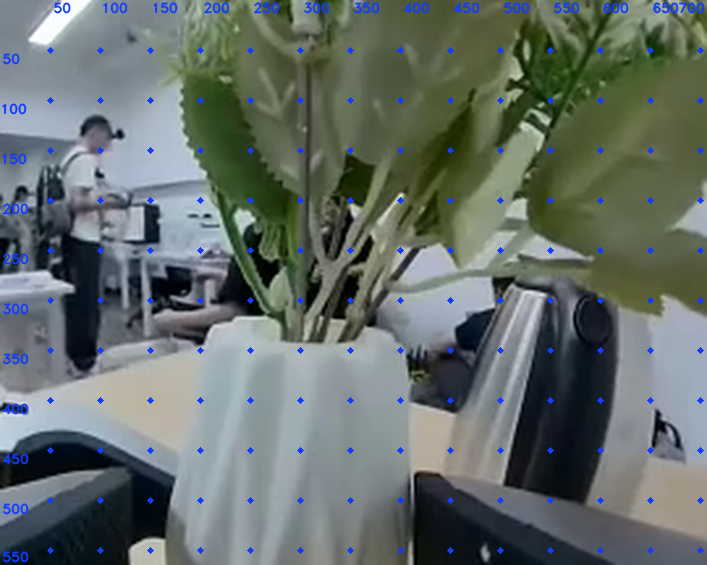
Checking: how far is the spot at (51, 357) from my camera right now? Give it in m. About 1.23 metres
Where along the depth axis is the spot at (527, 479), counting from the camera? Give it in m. About 0.22 metres
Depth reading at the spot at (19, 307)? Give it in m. About 1.08 metres
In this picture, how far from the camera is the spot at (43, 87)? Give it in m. About 3.36 metres
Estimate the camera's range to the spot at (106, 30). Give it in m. About 3.11 metres
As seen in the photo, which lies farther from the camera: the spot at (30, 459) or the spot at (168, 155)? The spot at (168, 155)
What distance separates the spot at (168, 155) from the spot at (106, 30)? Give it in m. About 1.51 metres
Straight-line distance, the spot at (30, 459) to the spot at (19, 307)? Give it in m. About 1.43 metres
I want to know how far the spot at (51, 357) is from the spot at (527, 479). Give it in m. About 1.62 metres
